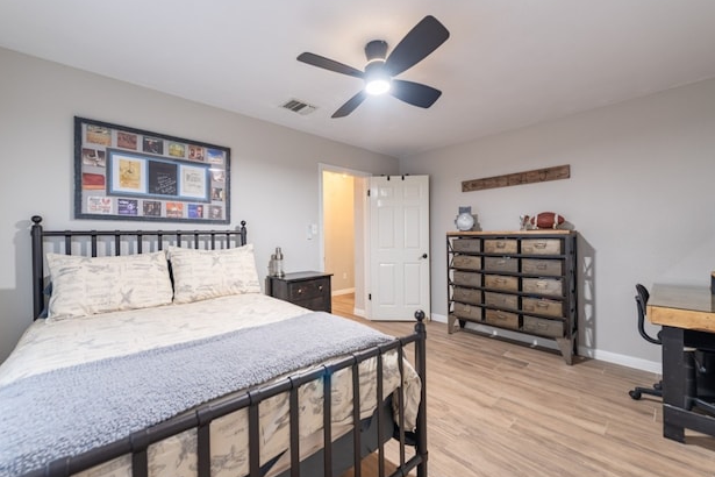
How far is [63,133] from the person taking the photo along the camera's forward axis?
2181 millimetres

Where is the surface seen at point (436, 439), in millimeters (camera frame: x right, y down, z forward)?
(498, 1266, 1946)

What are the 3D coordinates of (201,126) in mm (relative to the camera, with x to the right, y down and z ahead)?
(-1481, -1068, 2854)

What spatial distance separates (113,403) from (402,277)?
12.6 ft

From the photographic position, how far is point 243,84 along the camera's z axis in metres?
2.52

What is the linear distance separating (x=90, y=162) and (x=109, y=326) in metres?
1.40

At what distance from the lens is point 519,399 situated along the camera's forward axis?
7.79 feet

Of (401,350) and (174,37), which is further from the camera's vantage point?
(174,37)

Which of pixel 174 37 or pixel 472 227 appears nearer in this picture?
pixel 174 37

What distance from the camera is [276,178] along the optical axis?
3.40 metres

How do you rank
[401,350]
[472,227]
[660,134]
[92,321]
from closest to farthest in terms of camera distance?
[401,350], [92,321], [660,134], [472,227]

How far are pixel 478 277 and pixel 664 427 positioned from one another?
186 cm

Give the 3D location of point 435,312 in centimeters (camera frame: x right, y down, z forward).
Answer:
(113, 107, 447)

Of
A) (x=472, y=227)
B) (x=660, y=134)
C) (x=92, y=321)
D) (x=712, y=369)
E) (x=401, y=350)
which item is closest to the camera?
(x=401, y=350)

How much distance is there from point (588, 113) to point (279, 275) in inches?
140

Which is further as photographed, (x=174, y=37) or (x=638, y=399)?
(x=638, y=399)

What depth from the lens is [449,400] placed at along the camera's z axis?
7.79 ft

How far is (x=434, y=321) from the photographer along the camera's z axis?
14.6ft

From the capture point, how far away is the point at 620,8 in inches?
67.7

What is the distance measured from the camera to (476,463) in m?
1.74

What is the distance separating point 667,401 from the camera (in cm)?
195

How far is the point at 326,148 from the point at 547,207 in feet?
8.82

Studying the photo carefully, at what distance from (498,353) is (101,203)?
12.8 feet
